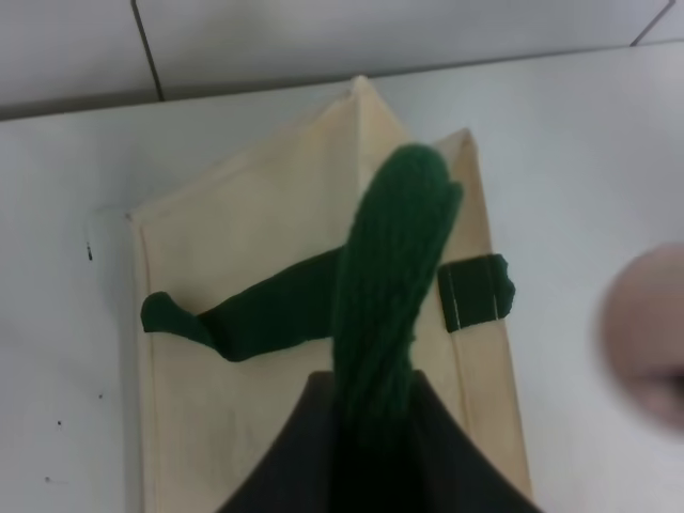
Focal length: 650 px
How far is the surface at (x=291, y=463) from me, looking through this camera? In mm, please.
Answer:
89 mm
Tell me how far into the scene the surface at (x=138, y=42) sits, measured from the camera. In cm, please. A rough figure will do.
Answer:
44 cm
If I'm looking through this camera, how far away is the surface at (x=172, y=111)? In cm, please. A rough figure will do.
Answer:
47 cm
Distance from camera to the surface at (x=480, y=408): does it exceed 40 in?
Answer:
No
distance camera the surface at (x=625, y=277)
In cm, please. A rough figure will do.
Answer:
49 cm
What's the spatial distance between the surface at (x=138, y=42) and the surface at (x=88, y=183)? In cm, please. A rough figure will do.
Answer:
10 cm
